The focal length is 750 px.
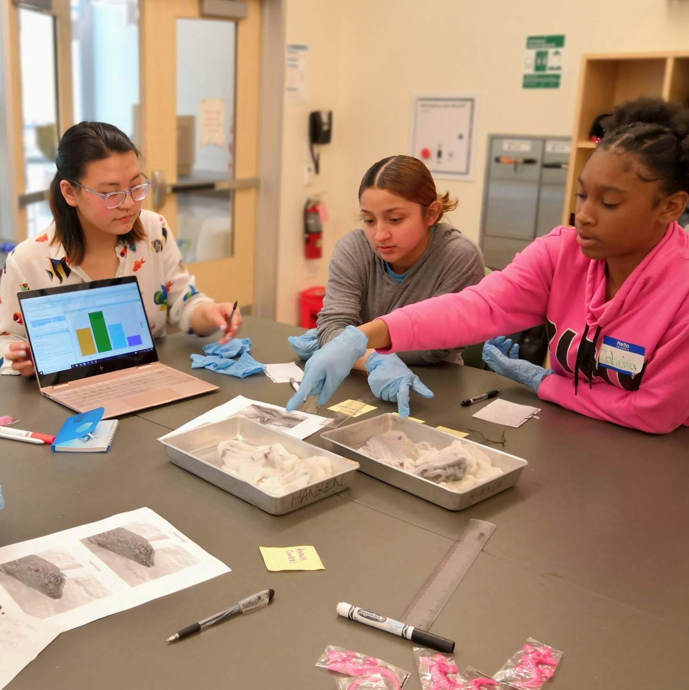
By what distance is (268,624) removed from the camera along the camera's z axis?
94 centimetres

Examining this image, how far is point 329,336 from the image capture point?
1.95m

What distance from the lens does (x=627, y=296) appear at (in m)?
1.57

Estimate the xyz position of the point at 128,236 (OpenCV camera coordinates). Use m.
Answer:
(-0.59, -0.29, 2.03)

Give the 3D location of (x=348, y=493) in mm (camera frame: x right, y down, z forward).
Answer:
(6, 255, 1277)

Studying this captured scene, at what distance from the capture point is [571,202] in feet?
11.0

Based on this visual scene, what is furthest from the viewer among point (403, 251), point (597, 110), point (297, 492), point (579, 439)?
point (597, 110)

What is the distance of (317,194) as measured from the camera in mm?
4430

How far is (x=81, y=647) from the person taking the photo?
0.89 metres

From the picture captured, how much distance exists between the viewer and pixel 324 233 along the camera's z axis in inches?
179

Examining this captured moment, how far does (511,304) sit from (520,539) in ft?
2.51

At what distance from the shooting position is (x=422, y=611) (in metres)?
0.97

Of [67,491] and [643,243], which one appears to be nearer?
[67,491]

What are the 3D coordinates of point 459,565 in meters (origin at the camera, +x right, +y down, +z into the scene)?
(0.17, 0.32, 1.08)

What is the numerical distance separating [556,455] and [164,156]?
9.44 feet

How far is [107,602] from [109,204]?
1159 millimetres

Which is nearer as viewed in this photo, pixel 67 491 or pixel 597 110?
pixel 67 491

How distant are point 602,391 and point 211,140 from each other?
295 centimetres

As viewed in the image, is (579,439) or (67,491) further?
(579,439)

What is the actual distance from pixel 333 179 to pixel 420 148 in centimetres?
62

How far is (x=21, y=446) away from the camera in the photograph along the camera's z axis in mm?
1399

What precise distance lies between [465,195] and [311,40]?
3.97ft

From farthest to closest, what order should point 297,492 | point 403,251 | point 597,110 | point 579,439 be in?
1. point 597,110
2. point 403,251
3. point 579,439
4. point 297,492
